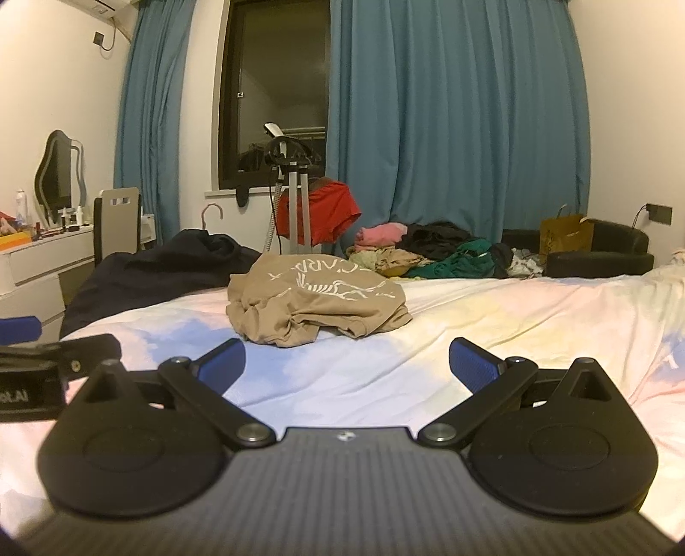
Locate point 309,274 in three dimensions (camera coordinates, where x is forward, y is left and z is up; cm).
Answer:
(64.5, 7.7, -1.7)

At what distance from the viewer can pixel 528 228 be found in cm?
163.6

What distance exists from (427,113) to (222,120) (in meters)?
1.233

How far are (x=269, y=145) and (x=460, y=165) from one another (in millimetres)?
1022

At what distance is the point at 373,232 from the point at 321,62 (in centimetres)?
113.2

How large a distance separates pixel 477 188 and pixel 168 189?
181.2 centimetres

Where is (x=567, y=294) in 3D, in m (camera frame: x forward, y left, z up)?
(0.589, -0.494, -0.065)

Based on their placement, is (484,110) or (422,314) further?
(484,110)

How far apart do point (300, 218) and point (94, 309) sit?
3.209 feet

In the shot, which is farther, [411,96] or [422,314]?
[411,96]

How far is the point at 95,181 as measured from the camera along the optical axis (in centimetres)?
145.8

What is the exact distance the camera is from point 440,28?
53.70 inches

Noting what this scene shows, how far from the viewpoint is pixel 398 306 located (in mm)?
522

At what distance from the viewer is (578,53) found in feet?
4.277

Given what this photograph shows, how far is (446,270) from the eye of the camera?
1.250 meters

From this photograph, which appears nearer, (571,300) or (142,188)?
(571,300)

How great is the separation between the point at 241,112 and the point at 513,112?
1.640m

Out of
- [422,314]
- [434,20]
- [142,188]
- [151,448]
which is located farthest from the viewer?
[142,188]

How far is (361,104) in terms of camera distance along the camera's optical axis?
1.493 m

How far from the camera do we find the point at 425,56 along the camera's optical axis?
56.22 inches

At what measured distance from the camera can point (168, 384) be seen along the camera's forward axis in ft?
0.239

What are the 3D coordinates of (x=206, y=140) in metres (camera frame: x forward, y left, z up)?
(1.691, 0.853, 0.765)

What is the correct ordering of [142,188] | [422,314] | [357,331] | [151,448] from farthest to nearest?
[142,188] > [422,314] > [357,331] > [151,448]
